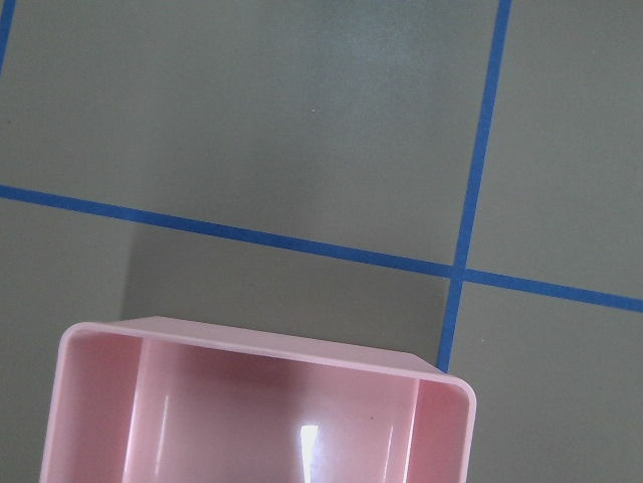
what depth is the spot at column 318, row 258 at
37.6 cm
Depth of the spot at column 547, row 60 from the viewer?
37.7 cm
Guess how far the spot at column 436, row 49 is from the lens.
37.9 cm
Please compute the straight-line distance between the spot at column 96, row 193 and the spot at column 128, row 159.
3.8 cm
Find the distance between the spot at column 96, row 193 and the camera.
38.0 cm
Work out how far the spot at column 318, row 258 is from the spot at column 436, row 49.
19.5 cm
Find the distance between the spot at column 423, row 148 and the camera.
37.7 cm
